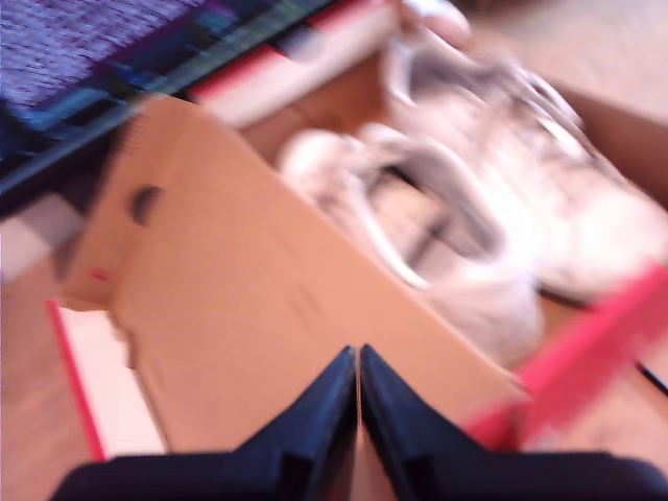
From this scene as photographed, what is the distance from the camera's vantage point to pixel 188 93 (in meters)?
0.399

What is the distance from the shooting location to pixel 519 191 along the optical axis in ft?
1.026

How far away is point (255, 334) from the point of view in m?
0.276

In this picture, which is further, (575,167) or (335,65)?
(335,65)

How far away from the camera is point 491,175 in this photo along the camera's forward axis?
0.315m

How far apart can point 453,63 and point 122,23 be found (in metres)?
0.262

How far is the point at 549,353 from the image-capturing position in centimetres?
18.5

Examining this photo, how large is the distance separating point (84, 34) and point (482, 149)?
301mm

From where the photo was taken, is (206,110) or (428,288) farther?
(206,110)

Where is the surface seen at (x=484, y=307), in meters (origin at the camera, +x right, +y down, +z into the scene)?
(0.071, 0.024, 0.241)

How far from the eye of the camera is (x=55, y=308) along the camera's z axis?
1.296ft

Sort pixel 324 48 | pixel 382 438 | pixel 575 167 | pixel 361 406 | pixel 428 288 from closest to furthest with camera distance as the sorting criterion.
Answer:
pixel 382 438 → pixel 361 406 → pixel 428 288 → pixel 575 167 → pixel 324 48

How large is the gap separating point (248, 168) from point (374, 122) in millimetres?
227

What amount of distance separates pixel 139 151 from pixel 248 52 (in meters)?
0.127

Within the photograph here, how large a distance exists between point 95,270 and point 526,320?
354 millimetres

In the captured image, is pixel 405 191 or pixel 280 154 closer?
pixel 405 191

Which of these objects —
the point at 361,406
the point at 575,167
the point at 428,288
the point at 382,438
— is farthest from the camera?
the point at 575,167

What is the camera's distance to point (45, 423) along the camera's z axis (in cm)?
37.3

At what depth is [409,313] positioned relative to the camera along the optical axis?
204mm

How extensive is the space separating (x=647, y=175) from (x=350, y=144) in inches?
8.86

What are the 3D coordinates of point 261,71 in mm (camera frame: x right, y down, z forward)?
(-71, -160, 399)

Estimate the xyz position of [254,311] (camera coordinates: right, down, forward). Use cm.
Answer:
(-5.4, 3.1, 28.1)

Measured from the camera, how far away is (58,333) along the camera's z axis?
370mm
